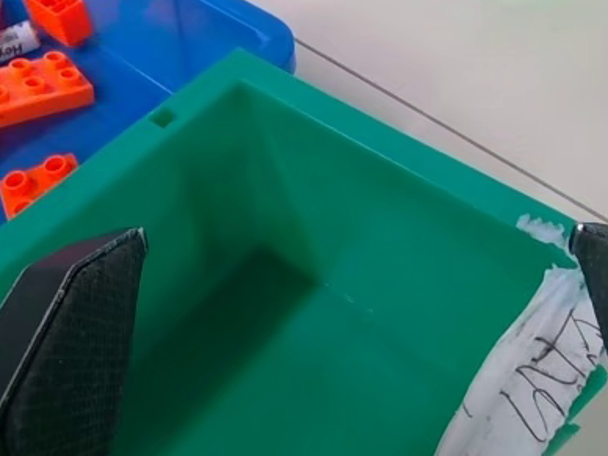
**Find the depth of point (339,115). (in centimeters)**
Maybe 17.0 centimeters.

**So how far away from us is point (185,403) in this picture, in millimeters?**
Depth: 201 millimeters.

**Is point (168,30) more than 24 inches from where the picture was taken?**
no

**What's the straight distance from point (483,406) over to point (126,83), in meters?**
~0.228 meters

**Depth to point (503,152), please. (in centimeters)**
27.1 centimeters from the camera.

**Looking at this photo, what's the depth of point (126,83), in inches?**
Estimated at 11.4 inches.

